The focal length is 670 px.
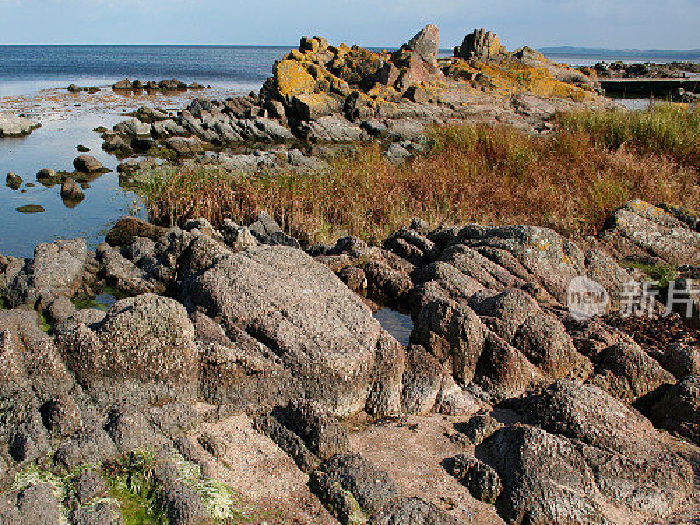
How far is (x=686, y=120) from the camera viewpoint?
45.4 ft

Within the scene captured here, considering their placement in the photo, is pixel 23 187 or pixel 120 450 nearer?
pixel 120 450

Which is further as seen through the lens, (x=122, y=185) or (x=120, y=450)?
(x=122, y=185)

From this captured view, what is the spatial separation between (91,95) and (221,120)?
63.7ft

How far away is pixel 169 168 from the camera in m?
13.6

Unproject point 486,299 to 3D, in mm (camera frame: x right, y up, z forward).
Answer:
(1311, -361, 6501)

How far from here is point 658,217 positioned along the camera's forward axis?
9.74 metres

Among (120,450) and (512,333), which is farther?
(512,333)

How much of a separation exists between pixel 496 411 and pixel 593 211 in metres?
5.56

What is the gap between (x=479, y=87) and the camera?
3172 cm

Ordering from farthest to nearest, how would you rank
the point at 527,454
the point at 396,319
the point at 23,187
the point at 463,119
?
the point at 463,119, the point at 23,187, the point at 396,319, the point at 527,454

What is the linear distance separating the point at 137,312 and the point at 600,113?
13070mm

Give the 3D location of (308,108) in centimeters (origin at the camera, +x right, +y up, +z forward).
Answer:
(-163, 588, 2590)

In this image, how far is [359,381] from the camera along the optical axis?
5.38m

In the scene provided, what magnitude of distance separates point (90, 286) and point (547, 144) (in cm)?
912

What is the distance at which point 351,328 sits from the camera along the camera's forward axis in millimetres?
5645

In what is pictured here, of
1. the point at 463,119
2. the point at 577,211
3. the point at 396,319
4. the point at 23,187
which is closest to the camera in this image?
the point at 396,319

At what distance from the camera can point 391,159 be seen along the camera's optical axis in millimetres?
17059

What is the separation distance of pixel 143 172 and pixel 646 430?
1371 centimetres

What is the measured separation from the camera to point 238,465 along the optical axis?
4.51 metres

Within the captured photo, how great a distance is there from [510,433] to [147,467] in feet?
8.13

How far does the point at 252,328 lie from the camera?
5570 millimetres

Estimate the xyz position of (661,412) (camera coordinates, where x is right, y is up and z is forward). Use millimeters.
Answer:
(2406, -1167, 5245)
